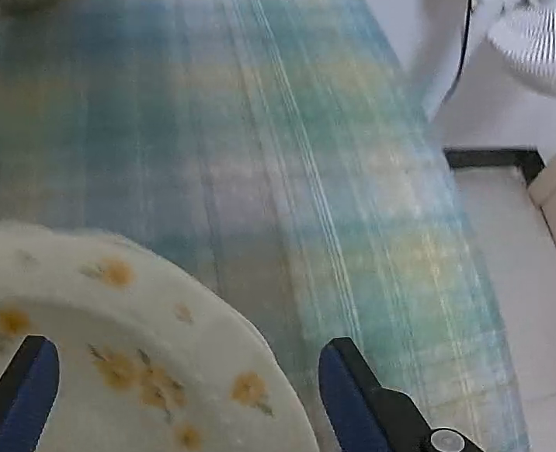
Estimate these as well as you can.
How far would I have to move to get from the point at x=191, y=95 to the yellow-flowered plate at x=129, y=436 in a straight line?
19 cm
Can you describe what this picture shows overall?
A pale dish decorated with small flowers sits on a table covered with a checked cloth in blue, green and yellow tones. Two dark gripper fingers reach in from the bottom edge. Beyond the table there is a light floor, a pale wall and part of a white ribbed object.
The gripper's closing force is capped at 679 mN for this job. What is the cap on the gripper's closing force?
The closing force is capped at 679 mN.
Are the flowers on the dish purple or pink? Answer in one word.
Yellow-orange
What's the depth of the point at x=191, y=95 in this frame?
26 cm
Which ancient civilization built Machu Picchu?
The Inca
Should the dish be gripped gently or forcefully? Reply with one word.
Gently
